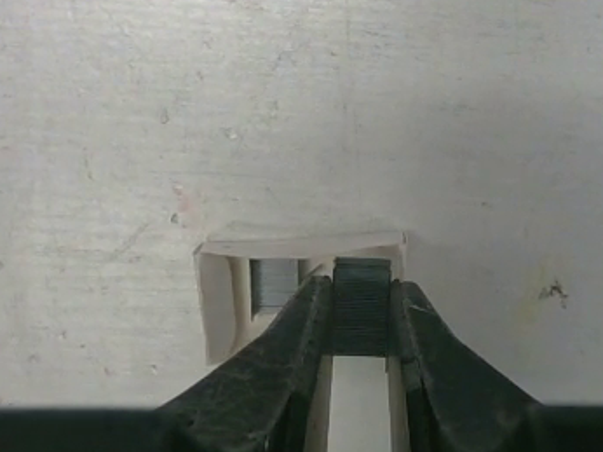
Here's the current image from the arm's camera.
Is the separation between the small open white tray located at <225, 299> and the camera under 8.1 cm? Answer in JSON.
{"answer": false}
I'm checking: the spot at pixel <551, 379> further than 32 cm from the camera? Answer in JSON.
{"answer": false}
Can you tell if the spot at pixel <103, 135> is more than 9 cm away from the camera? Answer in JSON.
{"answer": true}
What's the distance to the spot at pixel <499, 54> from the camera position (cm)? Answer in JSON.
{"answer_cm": 16.8}
